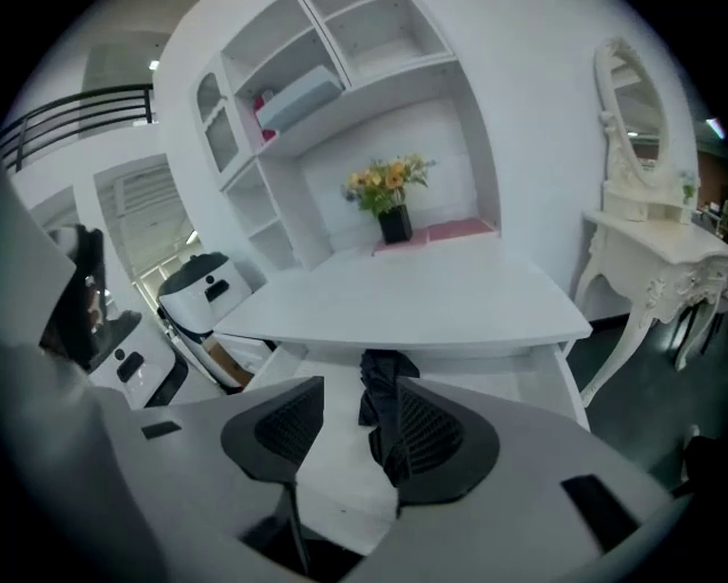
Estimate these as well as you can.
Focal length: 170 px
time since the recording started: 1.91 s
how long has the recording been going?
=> 1.91 s
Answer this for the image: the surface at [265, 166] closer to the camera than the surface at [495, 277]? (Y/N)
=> N
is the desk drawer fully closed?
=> no, it's open
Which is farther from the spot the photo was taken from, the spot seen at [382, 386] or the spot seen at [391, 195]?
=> the spot seen at [391, 195]
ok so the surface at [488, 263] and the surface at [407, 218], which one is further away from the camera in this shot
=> the surface at [407, 218]
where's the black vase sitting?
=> it's on the white desk, in front of the back panel under the shelves.
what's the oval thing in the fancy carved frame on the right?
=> it's a mirror.
